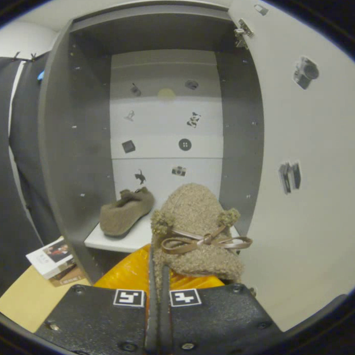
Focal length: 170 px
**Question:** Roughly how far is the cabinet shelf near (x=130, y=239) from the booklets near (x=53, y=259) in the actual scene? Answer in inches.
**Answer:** 15.6 in

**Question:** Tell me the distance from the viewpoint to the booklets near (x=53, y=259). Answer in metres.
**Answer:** 0.416 m

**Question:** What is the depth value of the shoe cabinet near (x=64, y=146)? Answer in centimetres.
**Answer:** 25.4 cm

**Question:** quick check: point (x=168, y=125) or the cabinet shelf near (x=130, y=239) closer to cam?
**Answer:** the cabinet shelf near (x=130, y=239)

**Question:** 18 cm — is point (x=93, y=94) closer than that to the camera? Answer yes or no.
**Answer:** no

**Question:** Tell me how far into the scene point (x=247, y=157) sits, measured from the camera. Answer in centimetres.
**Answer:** 32.1 cm

